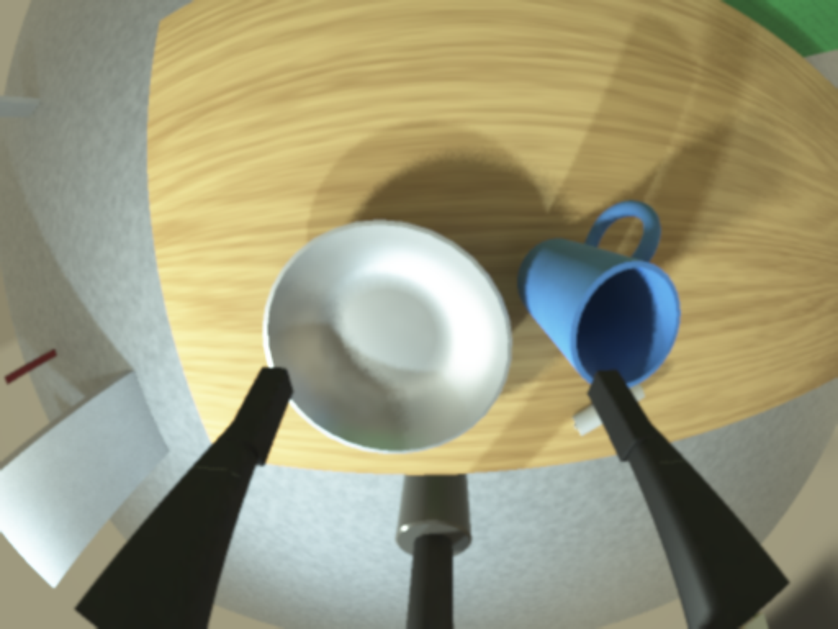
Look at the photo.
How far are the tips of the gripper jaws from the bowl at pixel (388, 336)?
That's about 6.3 in.
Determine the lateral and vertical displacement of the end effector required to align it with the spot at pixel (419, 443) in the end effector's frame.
Go 0.3 in to the left and 5.8 in down.
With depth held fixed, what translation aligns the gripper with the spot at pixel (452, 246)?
Adjust 0.5 in to the right and 0.2 in up.
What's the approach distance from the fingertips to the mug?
Roughly 3.6 in ahead of the tips.
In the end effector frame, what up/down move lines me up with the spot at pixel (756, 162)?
Should be 4.4 in up.
